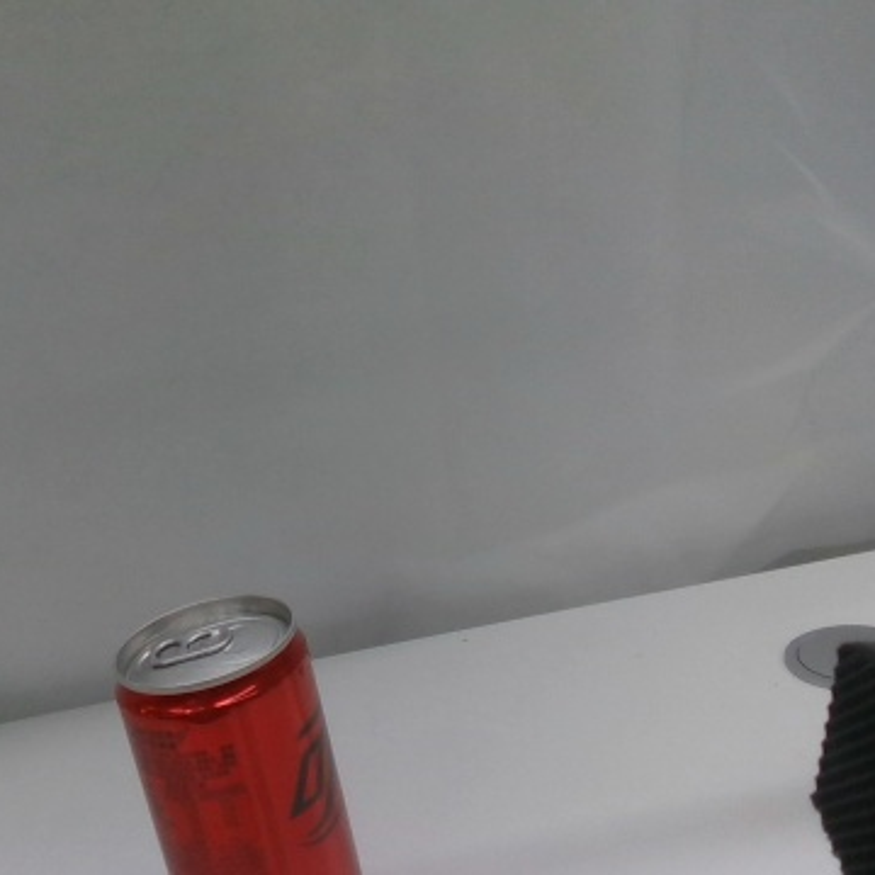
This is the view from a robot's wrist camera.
Operator: How far do the fingertips need to slide left or right to match up with the red can seen at (234, 752)?
Robot: Roughly 1.3 inches left for the red can seen at (234, 752).
Operator: So how far away from us is the red can seen at (234, 752) in this picture?
Robot: About 11.6 inches.
